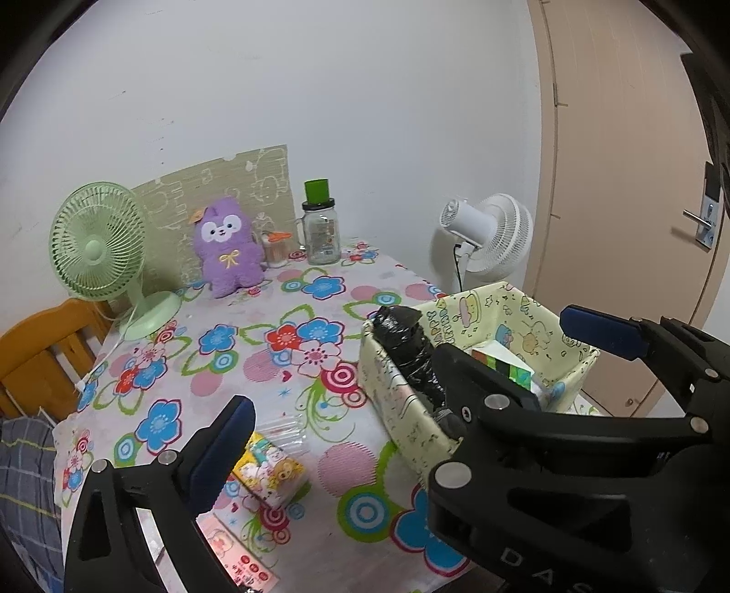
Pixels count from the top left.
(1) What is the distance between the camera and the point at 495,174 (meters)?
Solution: 0.878 meters.
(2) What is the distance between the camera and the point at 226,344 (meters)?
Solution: 0.403 meters.
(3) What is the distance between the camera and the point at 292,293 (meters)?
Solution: 0.517 meters.
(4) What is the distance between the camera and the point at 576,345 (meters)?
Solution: 0.226 meters.
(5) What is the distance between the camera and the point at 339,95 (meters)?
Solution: 0.536 meters.
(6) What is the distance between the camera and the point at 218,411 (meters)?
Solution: 0.297 meters.
